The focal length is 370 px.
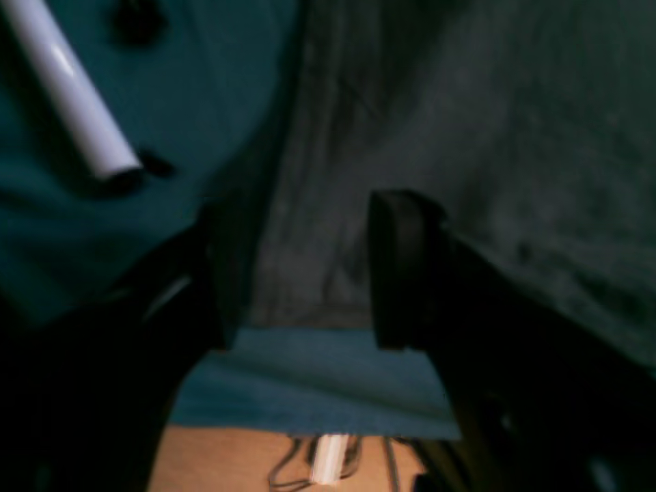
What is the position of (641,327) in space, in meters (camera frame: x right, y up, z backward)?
(0.155, -0.040, -0.185)

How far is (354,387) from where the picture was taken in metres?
0.172

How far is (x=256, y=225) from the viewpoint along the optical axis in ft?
0.542

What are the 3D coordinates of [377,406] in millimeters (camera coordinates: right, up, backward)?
(23, -76, -175)

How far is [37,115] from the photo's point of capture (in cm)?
15.6

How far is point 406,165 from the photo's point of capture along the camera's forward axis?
0.173m

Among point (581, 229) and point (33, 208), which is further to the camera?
point (581, 229)

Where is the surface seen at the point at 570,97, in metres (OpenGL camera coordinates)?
(0.117, 0.072, -0.181)

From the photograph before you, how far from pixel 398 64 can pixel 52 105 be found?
0.149 metres

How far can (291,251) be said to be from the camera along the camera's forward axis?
16.7 centimetres

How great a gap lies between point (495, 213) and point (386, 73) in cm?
8.3

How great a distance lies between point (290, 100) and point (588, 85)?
14.5 centimetres

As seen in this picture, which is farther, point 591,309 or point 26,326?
point 591,309

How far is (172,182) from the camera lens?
162 millimetres

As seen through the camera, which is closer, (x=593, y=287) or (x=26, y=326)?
(x=26, y=326)

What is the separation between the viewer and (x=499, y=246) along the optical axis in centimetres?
17.7

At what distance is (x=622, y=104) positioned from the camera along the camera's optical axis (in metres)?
0.184

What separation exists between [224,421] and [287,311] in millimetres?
56

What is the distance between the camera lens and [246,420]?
0.547ft

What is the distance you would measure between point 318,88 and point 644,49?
0.164 meters

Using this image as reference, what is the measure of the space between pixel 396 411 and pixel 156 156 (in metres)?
0.160
